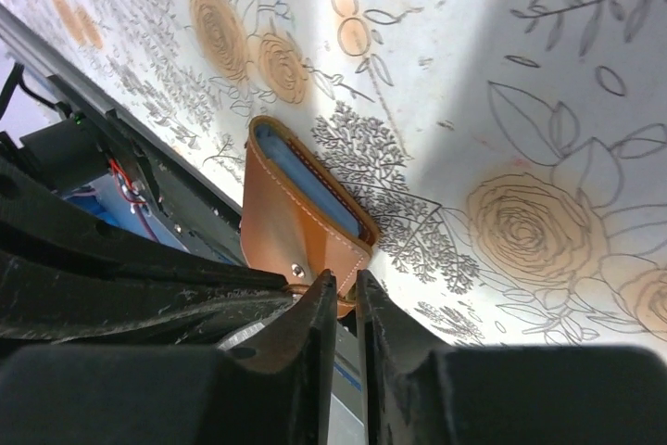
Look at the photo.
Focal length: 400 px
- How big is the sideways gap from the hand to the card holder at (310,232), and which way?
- Should be 0.015 m left.
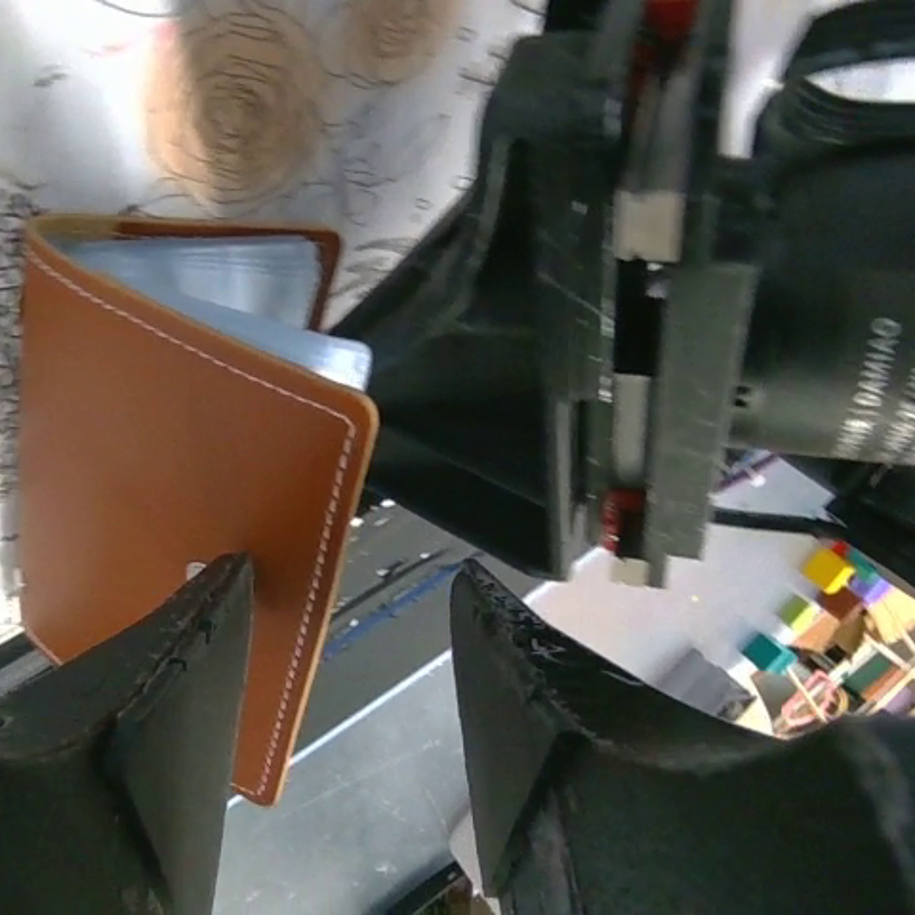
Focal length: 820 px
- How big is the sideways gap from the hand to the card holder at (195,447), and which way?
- Should be 0.027 m left.
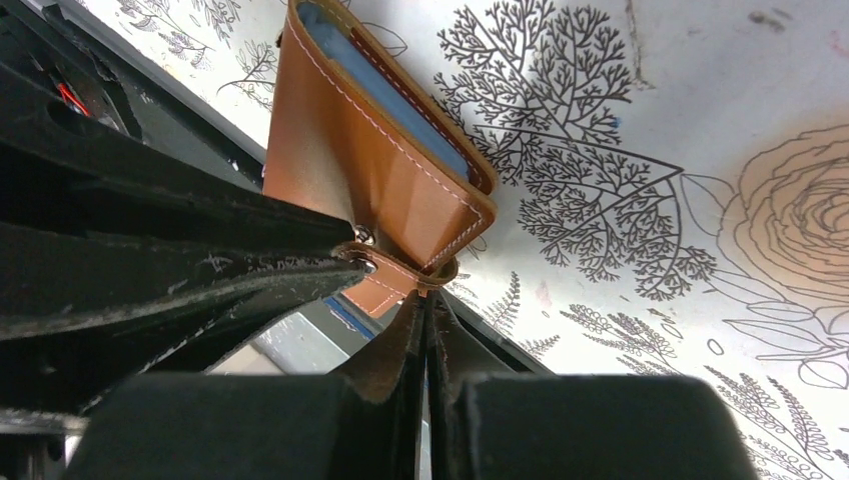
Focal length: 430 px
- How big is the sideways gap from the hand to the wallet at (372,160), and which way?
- Should be 0.015 m left.
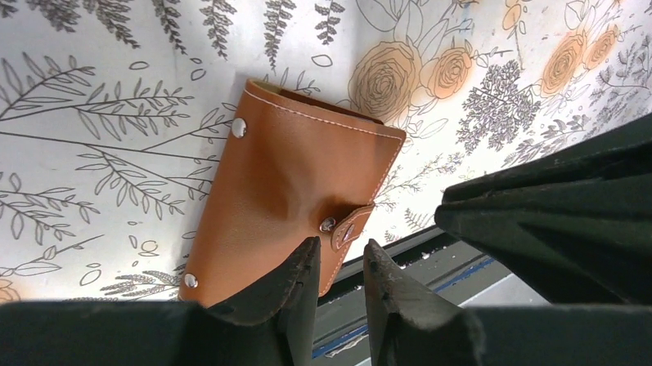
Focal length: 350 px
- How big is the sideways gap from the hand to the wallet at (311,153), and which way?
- Should be 0.011 m left.
